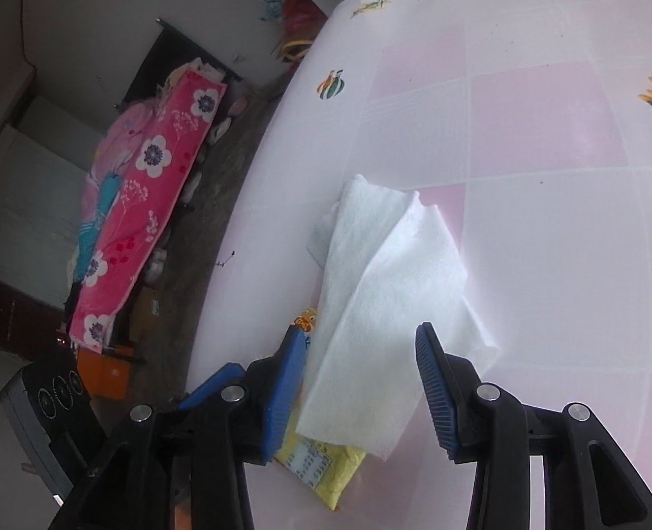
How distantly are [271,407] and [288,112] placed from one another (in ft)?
1.26

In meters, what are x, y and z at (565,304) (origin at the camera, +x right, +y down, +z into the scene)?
(0.121, 0.022, 0.125)

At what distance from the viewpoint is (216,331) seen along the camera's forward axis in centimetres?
31.8

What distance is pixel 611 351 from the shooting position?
10.1 cm

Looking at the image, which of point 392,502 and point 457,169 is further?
point 457,169

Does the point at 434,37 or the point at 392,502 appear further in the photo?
the point at 434,37

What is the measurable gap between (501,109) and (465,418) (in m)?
0.21

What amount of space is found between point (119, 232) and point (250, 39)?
1382 millimetres

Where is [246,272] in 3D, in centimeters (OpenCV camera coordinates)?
(-8.2, 0.8, 31.4)

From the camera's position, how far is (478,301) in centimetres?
16.0

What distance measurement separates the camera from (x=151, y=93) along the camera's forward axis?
213.2 centimetres

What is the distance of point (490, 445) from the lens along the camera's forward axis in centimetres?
5.7

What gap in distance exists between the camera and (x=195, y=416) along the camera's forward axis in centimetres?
7.5

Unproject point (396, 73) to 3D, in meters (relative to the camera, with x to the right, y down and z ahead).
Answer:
(0.067, -0.193, 0.268)

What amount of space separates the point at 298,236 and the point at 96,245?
1.64 meters

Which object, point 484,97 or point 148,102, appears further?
point 148,102

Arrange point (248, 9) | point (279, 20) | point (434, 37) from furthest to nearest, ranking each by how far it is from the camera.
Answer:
1. point (248, 9)
2. point (279, 20)
3. point (434, 37)

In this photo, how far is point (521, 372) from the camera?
132 mm

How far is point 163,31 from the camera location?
1554 mm

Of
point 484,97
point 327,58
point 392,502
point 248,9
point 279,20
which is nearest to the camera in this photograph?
point 392,502

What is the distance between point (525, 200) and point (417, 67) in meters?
0.18

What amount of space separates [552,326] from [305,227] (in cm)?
21.0

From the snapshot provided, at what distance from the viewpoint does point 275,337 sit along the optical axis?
0.841 feet
